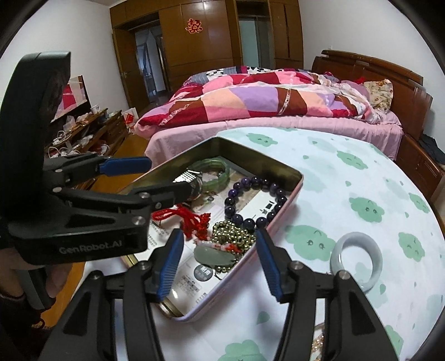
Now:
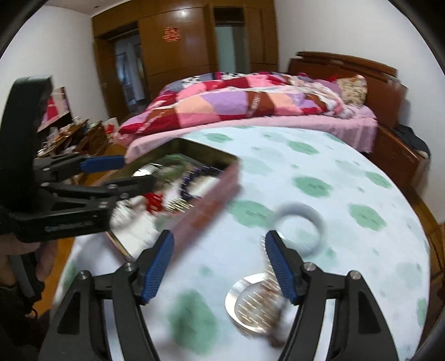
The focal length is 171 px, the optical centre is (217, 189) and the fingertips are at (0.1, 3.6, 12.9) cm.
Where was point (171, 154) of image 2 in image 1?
[210, 158]
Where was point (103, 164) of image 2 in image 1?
[127, 166]
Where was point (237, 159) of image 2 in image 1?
[298, 175]
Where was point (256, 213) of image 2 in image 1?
[316, 242]
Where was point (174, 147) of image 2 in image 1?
[213, 148]
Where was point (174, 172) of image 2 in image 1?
[216, 182]
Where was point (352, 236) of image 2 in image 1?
[399, 268]
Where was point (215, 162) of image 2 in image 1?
[264, 172]
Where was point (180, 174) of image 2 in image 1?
[224, 185]
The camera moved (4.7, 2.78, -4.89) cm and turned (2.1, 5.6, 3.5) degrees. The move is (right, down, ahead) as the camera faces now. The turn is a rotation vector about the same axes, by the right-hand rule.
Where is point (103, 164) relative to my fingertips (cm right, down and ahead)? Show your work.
In image 1: (127, 166)
Lens distortion: too large to triangulate
Depth ≈ 16.3 cm
Right of the camera ≈ -13.0 cm
Down from the camera ≈ -2.9 cm
Offset = (right, down, depth) - fingertips = (-13.0, -2.9, 16.3) - (0.1, 3.6, 12.9) = (-13.1, -6.5, 3.4) cm
Is that point where the fingertips would close? no
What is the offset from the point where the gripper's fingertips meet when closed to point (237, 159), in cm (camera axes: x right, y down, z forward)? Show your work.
In image 1: (298, 175)
Lens distortion: too large to triangulate
Depth ≈ 24.0 cm
Right of the camera = (x - centre x) · depth / focal length = (237 - 217) · 24.0 / 171 = 2.8 cm
Down from the camera = (y - centre y) · depth / focal length = (159 - 189) · 24.0 / 171 = -4.2 cm
Offset = (right, down, depth) - fingertips = (2.8, -4.2, 24.0) - (0.1, 3.6, 12.9) = (2.7, -7.8, 11.1) cm
Is that point where the fingertips would close? no
